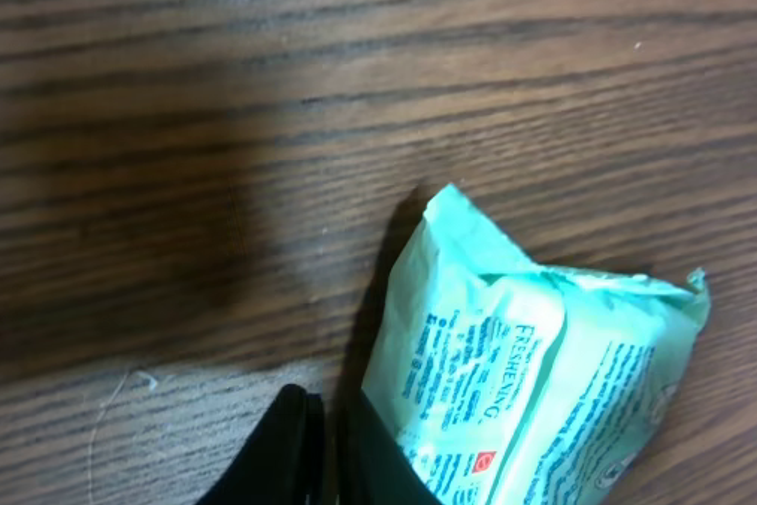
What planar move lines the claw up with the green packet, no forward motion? right by 4.0 centimeters, up by 1.3 centimeters
